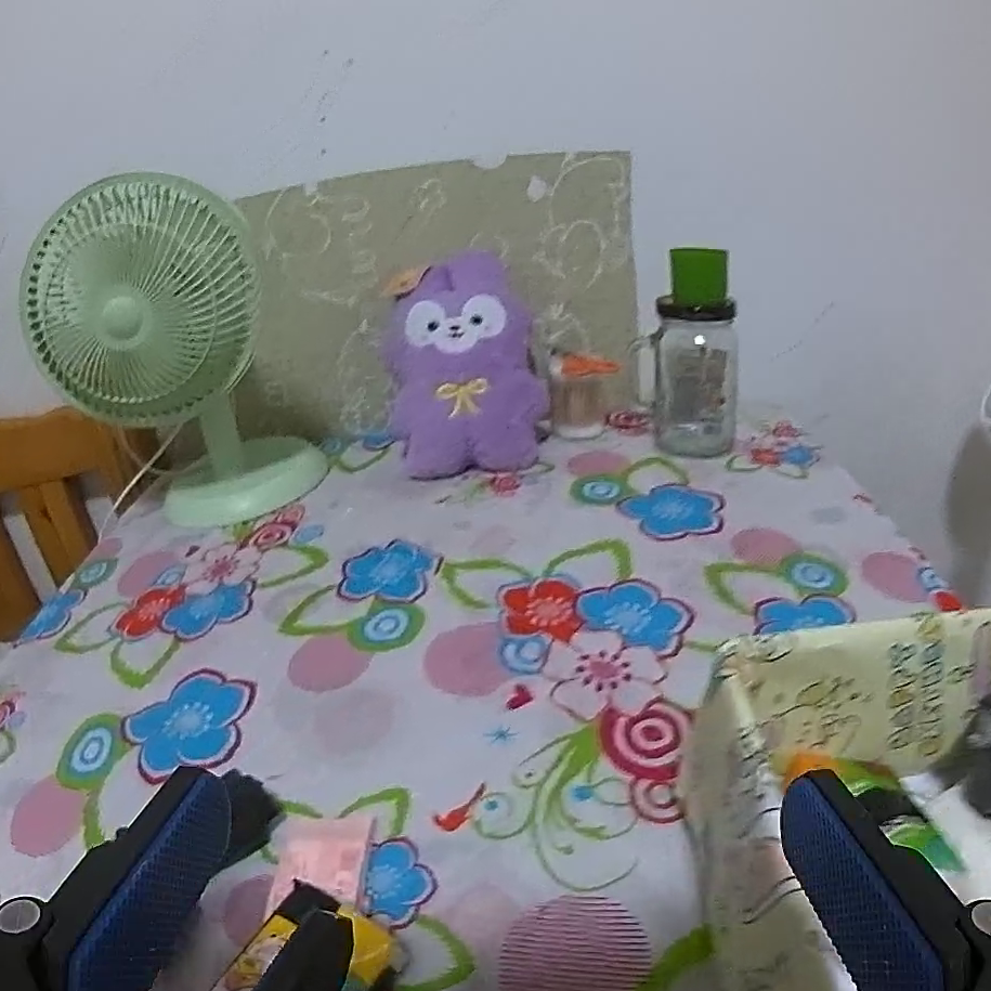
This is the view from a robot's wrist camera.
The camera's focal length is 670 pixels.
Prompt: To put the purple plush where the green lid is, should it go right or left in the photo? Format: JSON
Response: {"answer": "right"}

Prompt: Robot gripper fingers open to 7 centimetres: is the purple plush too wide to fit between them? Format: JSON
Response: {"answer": true}

